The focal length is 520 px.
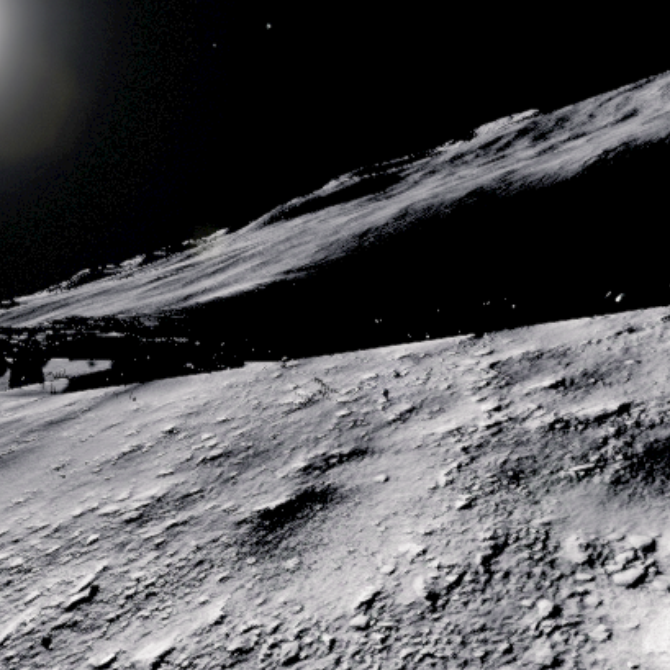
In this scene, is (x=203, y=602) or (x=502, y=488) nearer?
(x=203, y=602)

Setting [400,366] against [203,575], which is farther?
[400,366]

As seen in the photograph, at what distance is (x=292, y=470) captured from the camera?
2129 millimetres

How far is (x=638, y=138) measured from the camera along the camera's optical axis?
266 ft

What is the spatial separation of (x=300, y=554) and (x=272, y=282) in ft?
212

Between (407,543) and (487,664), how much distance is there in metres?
0.45

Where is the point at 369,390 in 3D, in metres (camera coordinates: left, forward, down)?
(-0.17, 2.92, 0.30)

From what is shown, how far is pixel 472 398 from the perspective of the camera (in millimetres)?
2465

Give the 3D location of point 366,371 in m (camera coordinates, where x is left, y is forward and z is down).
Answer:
(-0.17, 3.28, 0.22)

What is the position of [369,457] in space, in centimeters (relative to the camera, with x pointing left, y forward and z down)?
(-12, 208, 47)

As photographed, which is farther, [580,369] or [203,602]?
[580,369]

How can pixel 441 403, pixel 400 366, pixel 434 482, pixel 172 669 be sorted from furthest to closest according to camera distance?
pixel 400 366 > pixel 441 403 > pixel 434 482 > pixel 172 669

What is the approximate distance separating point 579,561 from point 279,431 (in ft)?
5.30

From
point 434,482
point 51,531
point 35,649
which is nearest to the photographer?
point 35,649

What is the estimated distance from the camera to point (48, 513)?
2296 millimetres

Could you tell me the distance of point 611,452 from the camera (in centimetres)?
168

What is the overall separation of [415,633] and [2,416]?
4.66 metres

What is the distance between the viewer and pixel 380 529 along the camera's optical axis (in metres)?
1.54

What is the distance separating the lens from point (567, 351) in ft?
9.18

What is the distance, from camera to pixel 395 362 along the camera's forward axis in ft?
10.9

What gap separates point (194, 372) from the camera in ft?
33.5

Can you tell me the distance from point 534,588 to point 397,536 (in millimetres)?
401

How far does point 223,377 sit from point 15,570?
2245 mm
